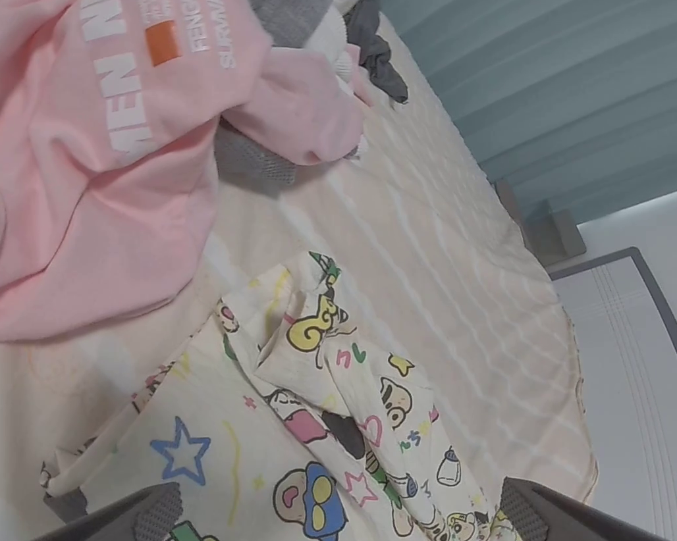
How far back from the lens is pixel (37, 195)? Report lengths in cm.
Maybe 10.1cm.
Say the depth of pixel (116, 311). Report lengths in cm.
It's 11.9cm away.
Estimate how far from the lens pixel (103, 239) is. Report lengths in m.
0.117m or so.
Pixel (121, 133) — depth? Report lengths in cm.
11.8cm from the camera.
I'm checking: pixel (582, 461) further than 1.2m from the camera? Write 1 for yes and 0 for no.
0
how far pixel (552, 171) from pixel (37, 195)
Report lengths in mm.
About 1715mm.
